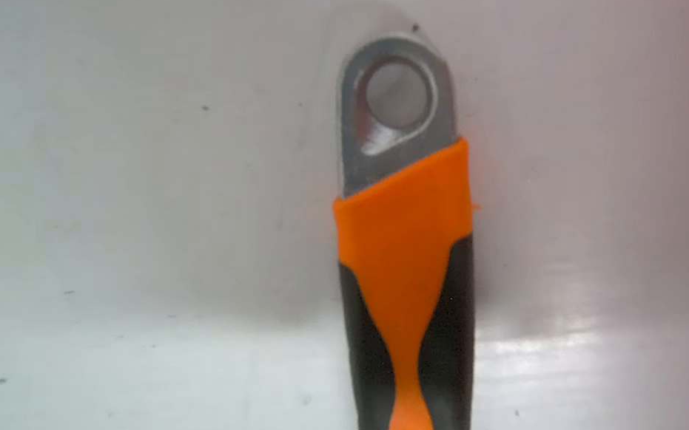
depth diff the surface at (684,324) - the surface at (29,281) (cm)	-3.1
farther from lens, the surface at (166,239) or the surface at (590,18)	surface at (166,239)
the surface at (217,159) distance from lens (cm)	11.4
